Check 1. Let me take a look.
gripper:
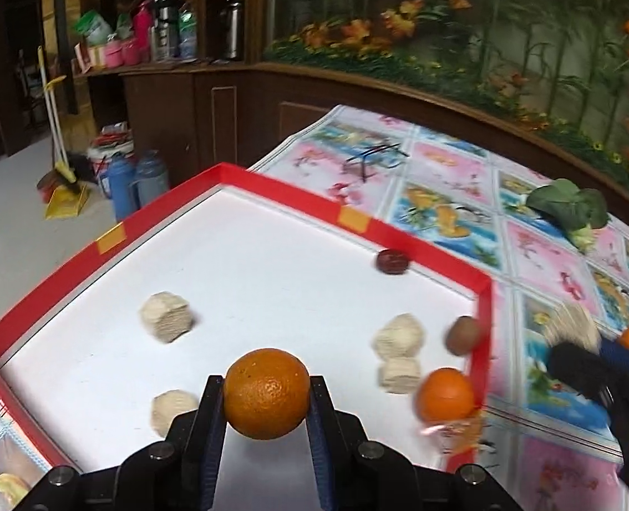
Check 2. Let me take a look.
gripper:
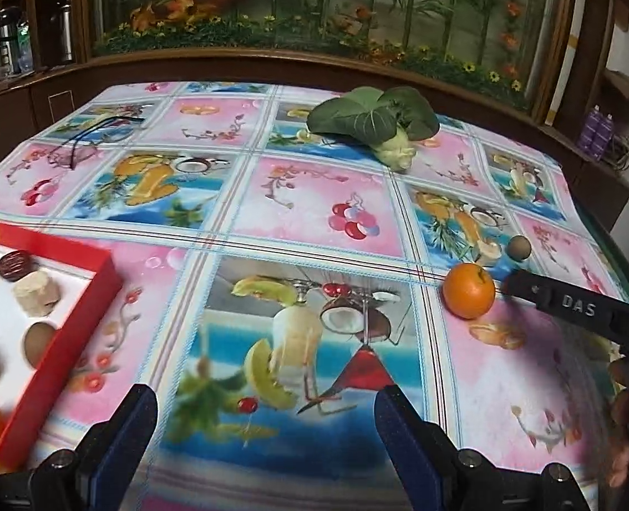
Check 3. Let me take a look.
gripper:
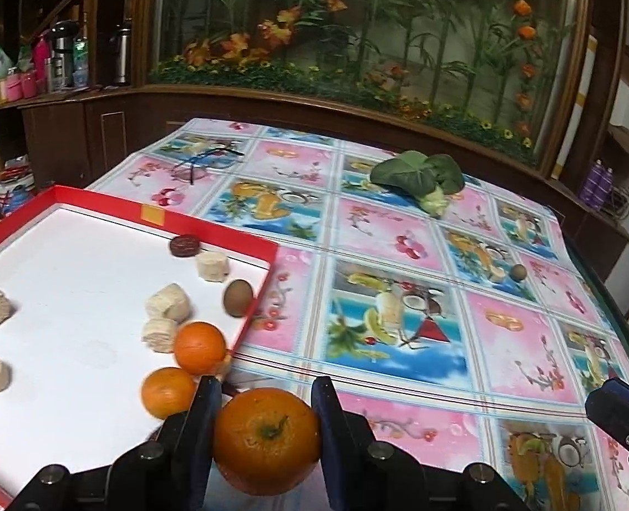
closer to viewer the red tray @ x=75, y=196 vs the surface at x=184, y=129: the red tray @ x=75, y=196
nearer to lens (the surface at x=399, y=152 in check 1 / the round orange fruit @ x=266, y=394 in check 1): the round orange fruit @ x=266, y=394 in check 1
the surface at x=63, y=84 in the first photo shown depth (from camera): 142.4 centimeters
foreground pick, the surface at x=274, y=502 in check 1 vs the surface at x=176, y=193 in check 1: the surface at x=274, y=502 in check 1
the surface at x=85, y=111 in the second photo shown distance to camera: 39.2 centimeters
